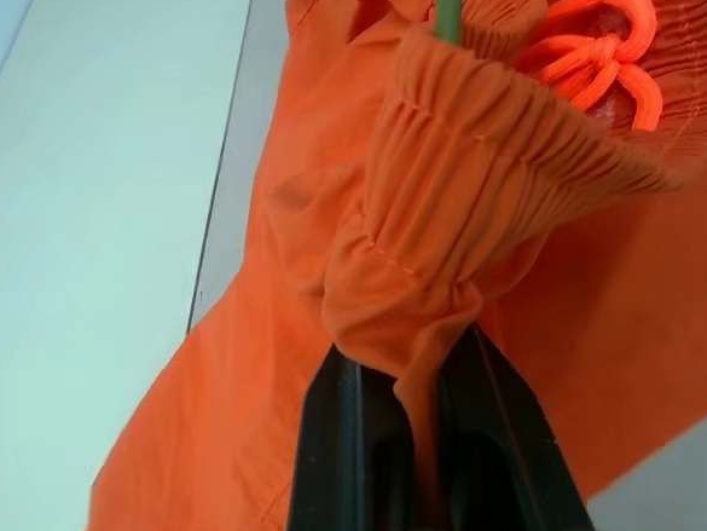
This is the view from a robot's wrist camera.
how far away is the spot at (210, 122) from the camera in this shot around 353mm
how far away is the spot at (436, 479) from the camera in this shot around 65mm
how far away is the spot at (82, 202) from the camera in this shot around 394mm
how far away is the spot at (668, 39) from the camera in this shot around 96mm
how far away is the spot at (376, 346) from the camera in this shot around 65mm
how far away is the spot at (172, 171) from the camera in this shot around 352mm
